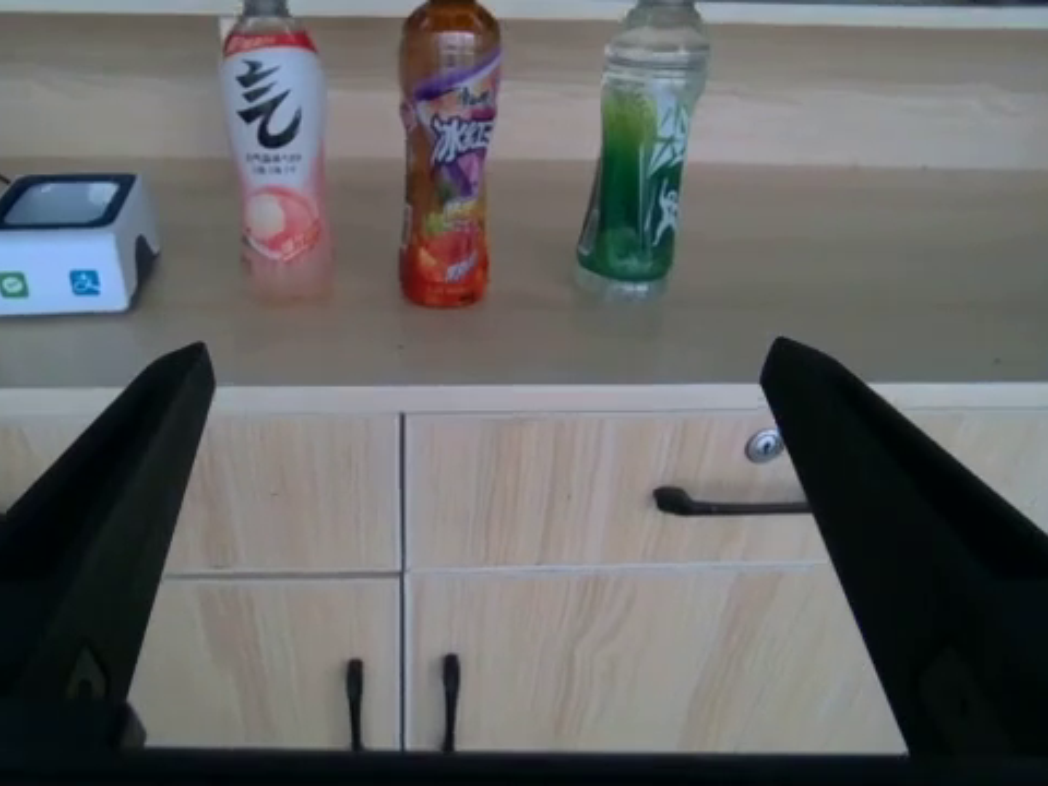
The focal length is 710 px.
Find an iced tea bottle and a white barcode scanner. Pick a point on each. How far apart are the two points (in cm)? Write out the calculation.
Iced tea bottle: pixel (448, 160), depth ~ 44.1 cm
White barcode scanner: pixel (66, 241), depth ~ 43.5 cm
Offset across the image ~ 24.1 cm
Depth offset = 44.1 - 43.5 = 0.6 cm
Straight-line distance = sqrt(offset across the image**2 + depth offset**2) = sqrt(24.1**2 + 0.6**2) = 24.1 cm
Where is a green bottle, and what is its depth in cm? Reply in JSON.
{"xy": [640, 149], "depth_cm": 44.5}
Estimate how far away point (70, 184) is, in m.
0.50
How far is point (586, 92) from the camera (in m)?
0.78
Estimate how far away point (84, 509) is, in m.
0.09
